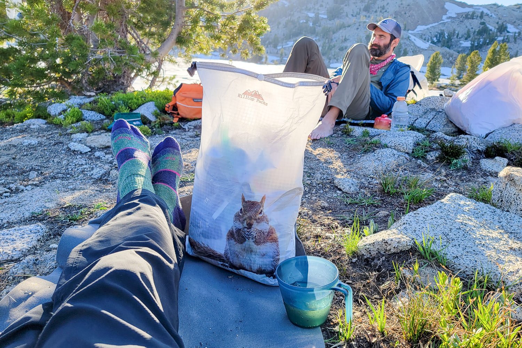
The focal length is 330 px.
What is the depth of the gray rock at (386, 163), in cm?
237.7
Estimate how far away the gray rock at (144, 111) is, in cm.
403.1
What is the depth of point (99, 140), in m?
3.10
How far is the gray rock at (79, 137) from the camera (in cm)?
324.2
